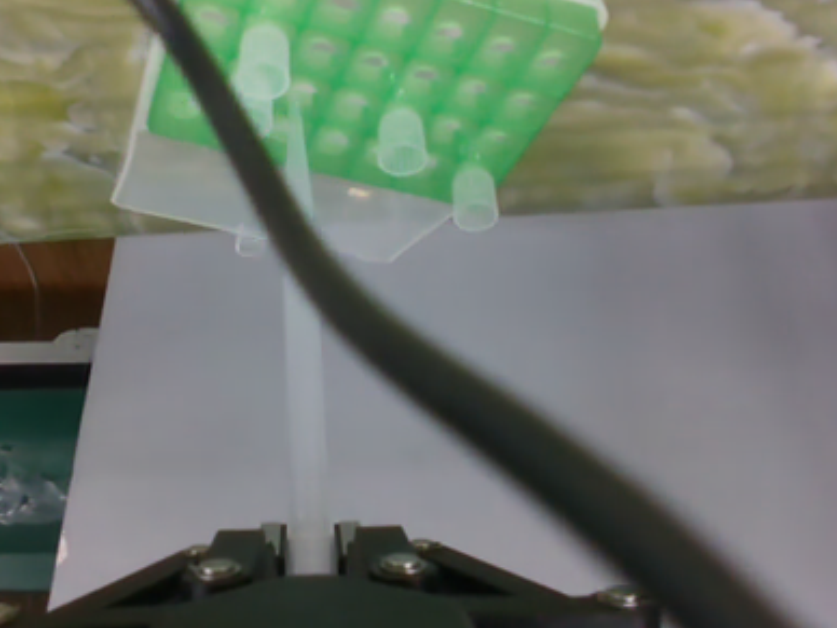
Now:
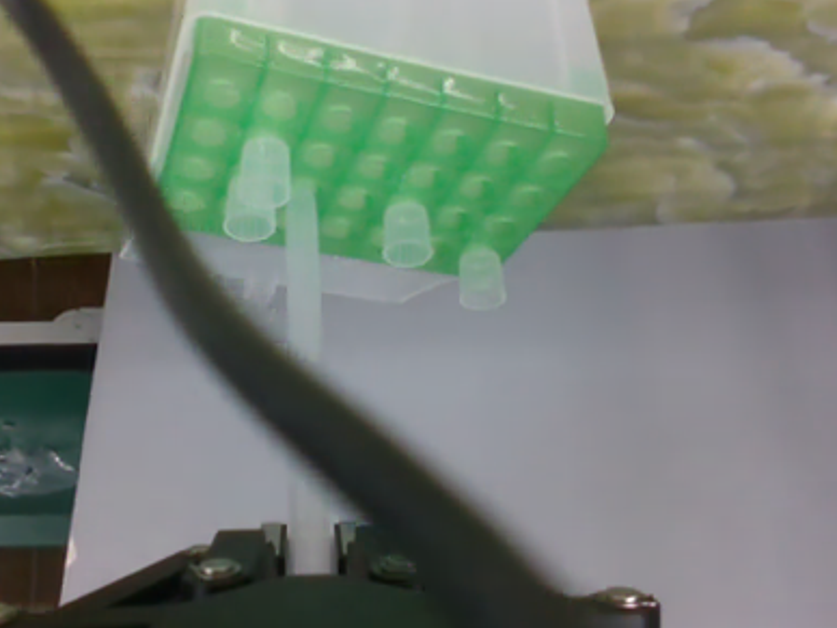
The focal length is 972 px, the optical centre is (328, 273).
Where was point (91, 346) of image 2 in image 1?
[87, 364]
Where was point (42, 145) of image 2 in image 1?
[42, 115]
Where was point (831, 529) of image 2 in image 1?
out of view
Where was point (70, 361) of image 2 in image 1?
[65, 380]
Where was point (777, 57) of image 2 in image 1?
[769, 17]
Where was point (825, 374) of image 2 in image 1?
[829, 370]
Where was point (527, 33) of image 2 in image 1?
out of view
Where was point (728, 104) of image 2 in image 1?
[722, 70]
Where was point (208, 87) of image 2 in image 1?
out of view
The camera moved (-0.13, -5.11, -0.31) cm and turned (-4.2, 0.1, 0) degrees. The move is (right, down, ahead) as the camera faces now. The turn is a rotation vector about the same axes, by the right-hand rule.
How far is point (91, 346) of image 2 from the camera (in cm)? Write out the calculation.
Same point in image 1: (87, 364)
Lens distortion: small
Corrected for the turn = (87, 364) rotated by (4.2, -0.1, 0) degrees = (86, 293)
Parallax in y = 293 - 346 = -53 px
Pixels from centre = 293 - 273 = 20 px
Depth = (focal length * move down - pixels from centre * move ahead) / parallax = (972 * (-5.11) - 20 * (-0.31)) / (-53) = (-4966.92 - (-6.2)) / (-53) = -4960.72 / (-53) = 93.6 cm
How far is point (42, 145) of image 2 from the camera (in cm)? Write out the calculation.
Same point in image 1: (42, 115)
Lens distortion: small
Corrected for the turn = (42, 115) rotated by (4.2, -0.1, 0) degrees = (36, 41)
Parallax in y = 41 - 145 = -104 px
Pixels from centre = 41 - 273 = -232 px
Depth = (focal length * move down - pixels from centre * move ahead) / parallax = (972 * (-5.11) - (-232) * (-0.31)) / (-104) = (-4966.92 - 71.92) / (-104) = -5038.84 / (-104) = 48.5 cm
